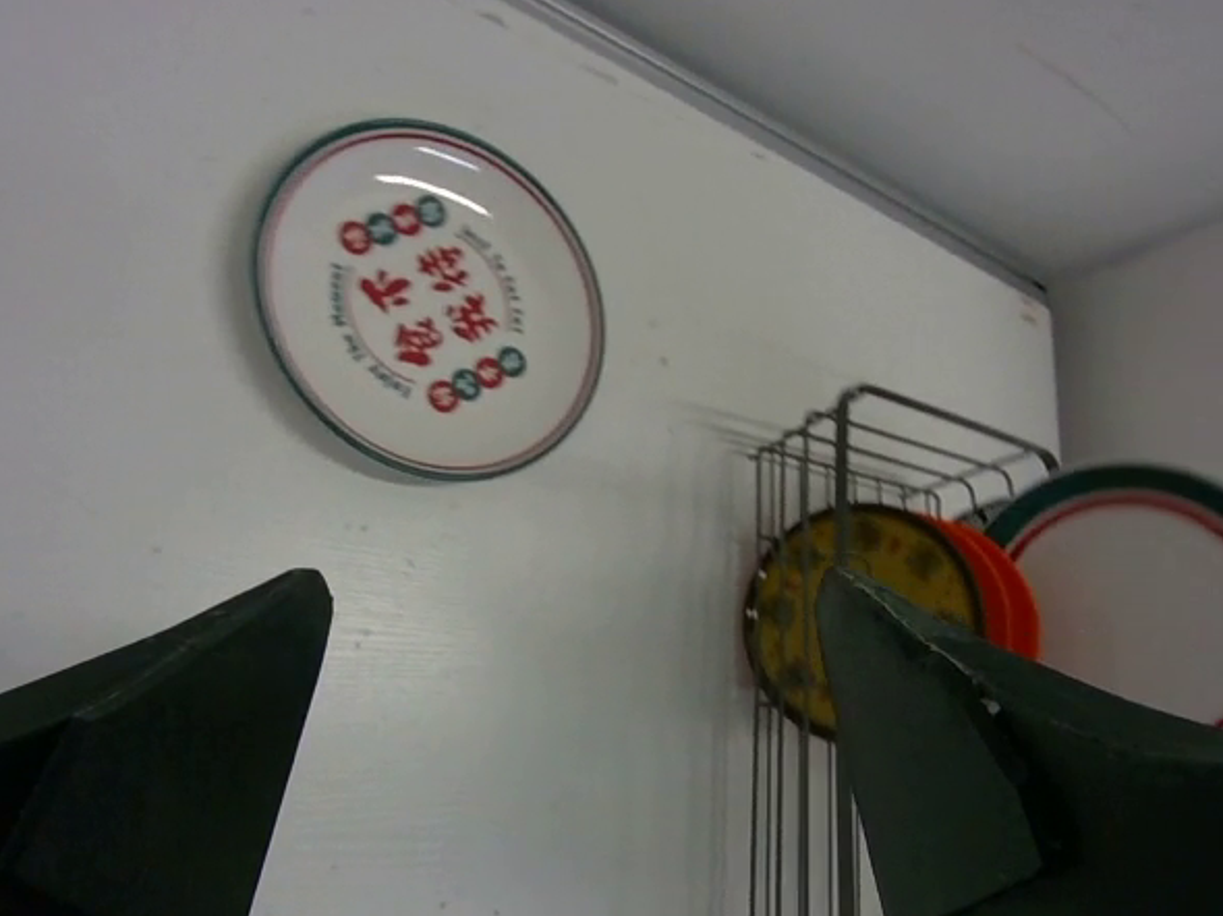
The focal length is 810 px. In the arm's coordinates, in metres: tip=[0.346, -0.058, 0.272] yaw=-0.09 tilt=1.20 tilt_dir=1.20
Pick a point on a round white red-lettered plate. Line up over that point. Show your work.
Round white red-lettered plate: pixel (430, 301)
Going straight down, the gripper lands at: (246, 645)
Offset right in the image: about 0.079 m
Offset up in the image: about 0.189 m
Image right, in the arm's axes = (cos(yaw), sin(yaw)) = (cos(-0.09), sin(-0.09)) = (0.996, -0.090)
Image up, in the arm's axes = (-sin(yaw), cos(yaw)) = (0.090, 0.996)
Move = offset right * image right + offset up * image up = 0.079 * (0.996, -0.090) + 0.189 * (0.090, 0.996) = (0.096, 0.181) m
Goal = tip + move = (0.346, -0.058) + (0.096, 0.181) = (0.442, 0.123) m
Length of the move = sqrt(0.096^2 + 0.181^2) = 0.205 m
Lined up before moving (within 0.02 m)? 0.205 >= 0.02, so no
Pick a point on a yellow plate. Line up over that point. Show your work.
Yellow plate: pixel (898, 548)
Going straight down, the gripper lands at: (246, 645)
Offset right in the image: about 0.355 m
Offset up in the image: about 0.062 m
Image right, in the arm's axes = (cos(yaw), sin(yaw)) = (cos(-0.09), sin(-0.09)) = (0.996, -0.090)
Image up, in the arm's axes = (-sin(yaw), cos(yaw)) = (0.090, 0.996)
Move = offset right * image right + offset up * image up = 0.355 * (0.996, -0.090) + 0.062 * (0.090, 0.996) = (0.359, 0.030) m
Goal = tip + move = (0.346, -0.058) + (0.359, 0.030) = (0.705, -0.028) m
Length of the move = sqrt(0.359^2 + 0.030^2) = 0.360 m
Lined up before moving (within 0.02 m)? 0.360 >= 0.02, so no
